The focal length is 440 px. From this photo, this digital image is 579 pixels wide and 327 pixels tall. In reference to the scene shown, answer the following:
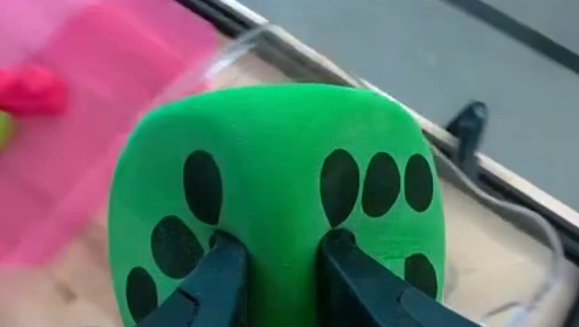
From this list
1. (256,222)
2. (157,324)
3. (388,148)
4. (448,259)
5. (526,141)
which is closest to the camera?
(157,324)

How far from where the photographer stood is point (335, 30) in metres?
1.430

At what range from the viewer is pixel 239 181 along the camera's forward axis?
0.098 metres

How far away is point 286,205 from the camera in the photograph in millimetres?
95

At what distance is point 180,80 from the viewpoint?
1.170ft

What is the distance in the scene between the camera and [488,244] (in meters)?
0.397

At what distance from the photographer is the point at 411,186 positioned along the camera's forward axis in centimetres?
12.8

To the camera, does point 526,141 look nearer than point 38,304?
No

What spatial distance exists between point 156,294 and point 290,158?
0.185 ft

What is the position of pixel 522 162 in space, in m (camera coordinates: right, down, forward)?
(0.638, -0.002, 1.288)

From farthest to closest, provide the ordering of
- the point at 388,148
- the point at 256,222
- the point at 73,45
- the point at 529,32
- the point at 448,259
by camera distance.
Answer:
the point at 529,32 > the point at 73,45 > the point at 448,259 > the point at 388,148 > the point at 256,222

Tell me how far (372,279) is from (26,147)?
0.397 metres

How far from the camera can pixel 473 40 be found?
144.9 cm

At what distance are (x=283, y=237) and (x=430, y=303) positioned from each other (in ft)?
0.107

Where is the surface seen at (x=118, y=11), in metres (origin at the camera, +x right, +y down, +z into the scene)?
(-0.174, -0.154, 0.441)

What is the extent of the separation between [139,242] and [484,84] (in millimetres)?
1426

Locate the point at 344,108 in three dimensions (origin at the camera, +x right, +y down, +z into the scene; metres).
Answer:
(0.013, -0.013, 0.111)

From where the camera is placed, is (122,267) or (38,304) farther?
(38,304)

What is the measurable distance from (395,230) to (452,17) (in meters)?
1.526

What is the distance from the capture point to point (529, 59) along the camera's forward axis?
1.435 metres

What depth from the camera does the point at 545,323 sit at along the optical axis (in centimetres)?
37.5

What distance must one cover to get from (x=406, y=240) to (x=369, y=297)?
5.4 cm
